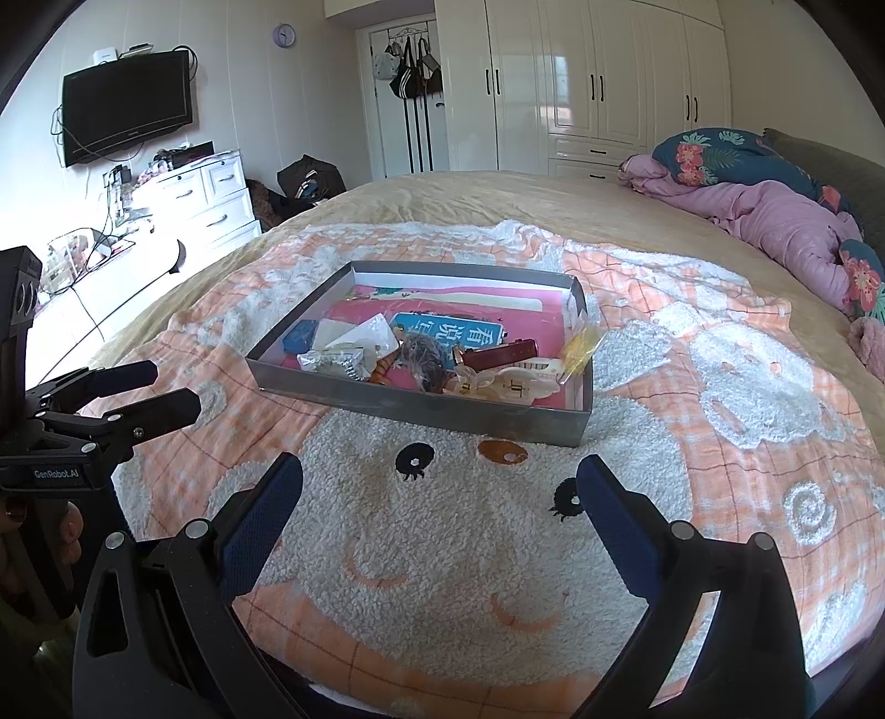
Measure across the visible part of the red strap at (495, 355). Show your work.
Actual size ≈ 6.4 cm
Opposite edges: (463, 362), (537, 347)
Size in the image = √((537 - 463)² + (362 - 347)²) = 76 px
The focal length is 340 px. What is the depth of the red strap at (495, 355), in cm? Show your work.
Distance = focal length · actual size / size in the image = 340 · 6.4 / 76 = 28.6 cm
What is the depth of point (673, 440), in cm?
21.2
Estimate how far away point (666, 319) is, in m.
0.355
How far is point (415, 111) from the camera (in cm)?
267.6
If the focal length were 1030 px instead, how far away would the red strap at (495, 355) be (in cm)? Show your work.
Distance = focal length · actual size / size in the image = 1030 · 6.4 / 76 = 86.7 cm
